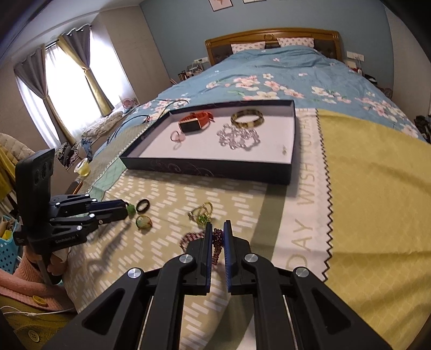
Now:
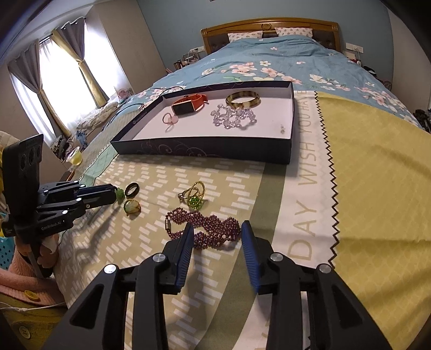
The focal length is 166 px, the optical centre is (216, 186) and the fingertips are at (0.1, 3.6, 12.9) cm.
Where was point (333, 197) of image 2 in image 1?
[328, 216]
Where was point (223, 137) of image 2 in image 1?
[229, 161]
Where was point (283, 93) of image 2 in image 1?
[285, 111]
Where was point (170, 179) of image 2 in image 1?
[179, 197]
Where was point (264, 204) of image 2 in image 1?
[266, 222]
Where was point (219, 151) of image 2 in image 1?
[225, 172]
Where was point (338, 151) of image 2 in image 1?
[336, 171]
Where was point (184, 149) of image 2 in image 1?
[193, 169]
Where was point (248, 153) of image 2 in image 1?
[252, 174]
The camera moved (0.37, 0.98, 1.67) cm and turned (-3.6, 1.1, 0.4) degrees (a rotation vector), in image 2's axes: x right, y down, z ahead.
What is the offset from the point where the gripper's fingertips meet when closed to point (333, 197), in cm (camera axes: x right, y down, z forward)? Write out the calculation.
In image 1: (328, 216)
Lens distortion: large, but it mostly cancels out here
Corrected for the turn = (328, 216) rotated by (3.6, -1.1, -0.4) degrees = (323, 204)
Shift in x = 323 - 333 = -10 px
Pixels from centre = 323 - 216 = 107 px
Depth = (focal length * move right - pixels from centre * move ahead) / shift = (166 * 0.37 - 107 * 1.67) / (-10) = (61.42 - 178.69) / (-10) = -117.27 / (-10) = 11.7 cm
Right of the camera: about 10.1 cm
Down from the camera: about 1.0 cm
Offset = (right, down, depth) - fingertips = (10.1, 1.0, 11.7) - (0.1, 3.6, 12.9) = (10.0, -2.6, -1.2) cm
Between the fingers? no
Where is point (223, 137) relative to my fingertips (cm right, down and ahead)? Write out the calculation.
In image 1: (229, 161)
Lens distortion: small
Corrected for the turn = (229, 161) rotated by (3.6, -1.1, -0.4) degrees = (226, 150)
Shift in y = 150 - 137 = 13 px
Pixels from centre = 150 - 186 = -36 px
Depth = (focal length * move down - pixels from centre * move ahead) / shift = (166 * 0.98 - (-36) * 1.67) / 13 = (162.68 - (-60.12)) / 13 = 222.8 / 13 = 17.1 cm
Right of the camera = (x - centre x) * depth / focal length = (223 - 216) * 17.1 / 166 = 0.7 cm
Down from the camera = (y - centre y) * depth / focal length = (137 - 186) * 17.1 / 166 = -5.0 cm
Offset = (right, down, depth) - fingertips = (0.7, -5.0, 17.1) - (0.1, 3.6, 12.9) = (0.6, -8.6, 4.2) cm
Between the fingers? no
